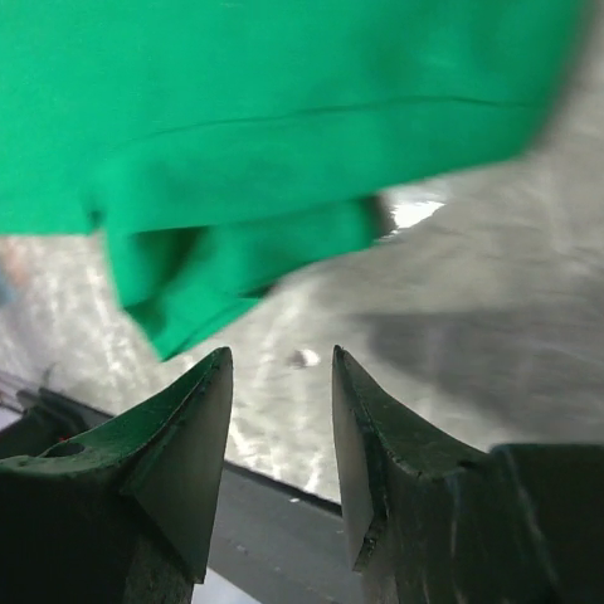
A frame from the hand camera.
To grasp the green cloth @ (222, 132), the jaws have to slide left.
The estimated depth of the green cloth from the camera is 14.2 centimeters.
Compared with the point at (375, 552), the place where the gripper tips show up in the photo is higher.
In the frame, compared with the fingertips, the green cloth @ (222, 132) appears higher.
